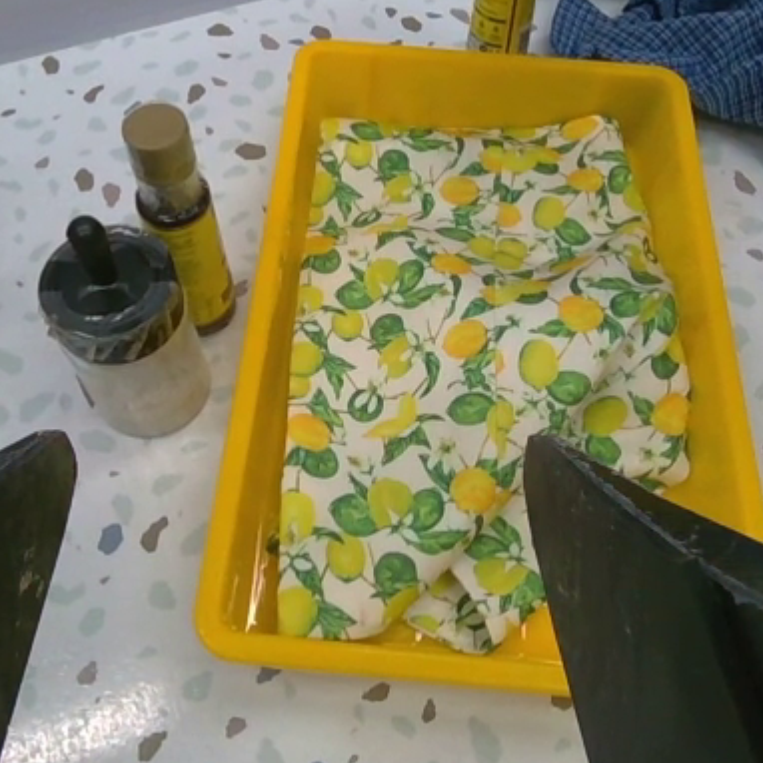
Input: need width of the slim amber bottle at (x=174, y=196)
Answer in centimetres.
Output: 3.3
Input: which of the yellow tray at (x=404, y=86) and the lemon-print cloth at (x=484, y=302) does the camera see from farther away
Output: yellow tray
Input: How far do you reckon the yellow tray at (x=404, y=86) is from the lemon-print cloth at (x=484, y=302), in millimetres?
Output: 181
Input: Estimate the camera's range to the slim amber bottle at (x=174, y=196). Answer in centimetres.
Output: 36.0
